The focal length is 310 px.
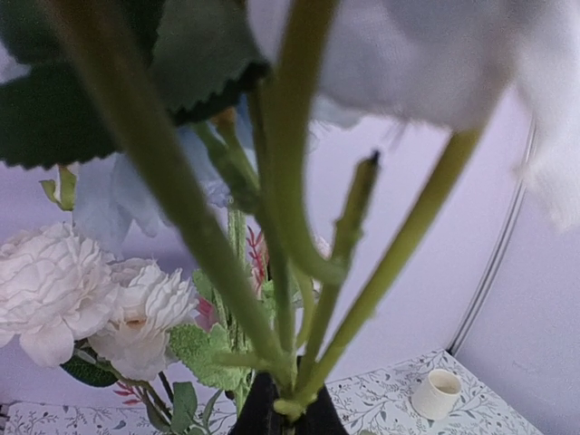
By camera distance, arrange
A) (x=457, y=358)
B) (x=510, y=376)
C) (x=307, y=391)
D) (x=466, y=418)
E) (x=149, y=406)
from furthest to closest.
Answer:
(x=457, y=358) → (x=510, y=376) → (x=466, y=418) → (x=149, y=406) → (x=307, y=391)

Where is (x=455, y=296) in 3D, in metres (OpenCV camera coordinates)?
(0.455, 0.225, 0.733)

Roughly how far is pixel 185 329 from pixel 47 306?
0.242 feet

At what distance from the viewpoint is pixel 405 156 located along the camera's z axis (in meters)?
0.493

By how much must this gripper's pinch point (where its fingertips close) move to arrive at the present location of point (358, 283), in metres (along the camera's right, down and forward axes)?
(0.130, 0.075, 0.452)

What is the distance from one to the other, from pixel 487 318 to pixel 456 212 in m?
0.426

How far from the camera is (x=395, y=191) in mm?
509

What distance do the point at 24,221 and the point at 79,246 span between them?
0.285 m

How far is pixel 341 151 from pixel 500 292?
2.286ft

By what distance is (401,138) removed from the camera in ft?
1.566

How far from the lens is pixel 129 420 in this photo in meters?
0.406

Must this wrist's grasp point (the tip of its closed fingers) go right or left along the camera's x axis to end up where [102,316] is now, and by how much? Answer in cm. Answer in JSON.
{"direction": "left", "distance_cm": 8.3}

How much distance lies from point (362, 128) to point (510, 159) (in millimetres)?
509

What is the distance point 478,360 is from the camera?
0.756m

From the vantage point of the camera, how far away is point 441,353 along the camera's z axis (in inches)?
31.33

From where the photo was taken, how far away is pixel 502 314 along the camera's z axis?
0.717 metres

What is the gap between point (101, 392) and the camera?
15.83 inches

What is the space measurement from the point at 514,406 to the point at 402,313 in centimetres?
51.8

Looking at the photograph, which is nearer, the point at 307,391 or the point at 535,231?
the point at 307,391

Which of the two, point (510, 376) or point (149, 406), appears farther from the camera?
point (510, 376)

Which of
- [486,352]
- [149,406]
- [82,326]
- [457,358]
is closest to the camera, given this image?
[82,326]

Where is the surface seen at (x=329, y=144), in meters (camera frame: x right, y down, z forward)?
(0.060, -0.098, 0.428)

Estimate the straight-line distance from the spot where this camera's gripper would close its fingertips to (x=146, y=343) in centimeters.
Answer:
8.1

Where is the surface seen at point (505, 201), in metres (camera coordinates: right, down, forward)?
(0.592, -0.033, 0.696)

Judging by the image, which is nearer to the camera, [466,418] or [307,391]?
[307,391]

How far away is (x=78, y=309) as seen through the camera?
10.7 cm

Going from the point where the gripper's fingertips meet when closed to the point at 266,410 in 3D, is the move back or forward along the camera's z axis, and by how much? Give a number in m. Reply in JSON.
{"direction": "back", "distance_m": 0.030}
